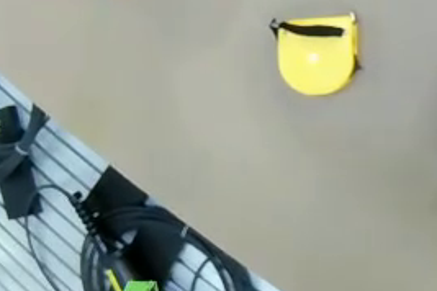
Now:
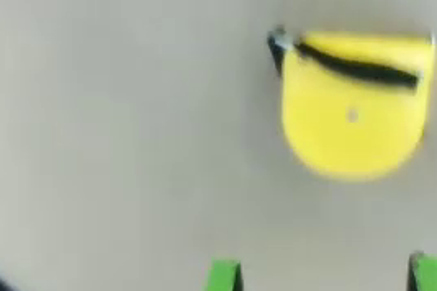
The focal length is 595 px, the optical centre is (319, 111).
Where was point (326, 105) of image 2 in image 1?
[296, 49]
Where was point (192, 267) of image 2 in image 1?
[247, 166]
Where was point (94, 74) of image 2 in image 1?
[189, 56]
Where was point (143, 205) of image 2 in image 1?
[218, 128]
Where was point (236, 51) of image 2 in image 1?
[258, 33]
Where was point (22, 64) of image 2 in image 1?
[152, 56]
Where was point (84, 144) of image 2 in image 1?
[186, 96]
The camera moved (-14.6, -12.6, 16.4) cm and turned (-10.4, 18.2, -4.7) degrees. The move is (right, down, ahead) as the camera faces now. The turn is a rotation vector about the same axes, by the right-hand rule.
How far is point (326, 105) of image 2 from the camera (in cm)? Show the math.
Match in image 1: (296, 49)
Lens distortion: small
Corrected for the turn = (296, 49) rotated by (10.4, -18.2, 4.7) degrees = (103, -83)
Shift in x = 103 - 326 = -223 px
Pixels from centre = 103 - 319 = -216 px
Depth = (focal length * move right - pixels from centre * move ahead) / shift = (595 * (-14.6) - (-216) * 16.4) / (-223) = (-8687 - (-3542.4)) / (-223) = -5144.6 / (-223) = 23.1 cm
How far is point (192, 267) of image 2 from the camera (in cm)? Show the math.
Match in image 1: (247, 166)
Lens distortion: too large to triangulate
Estimated depth: about 27.5 cm
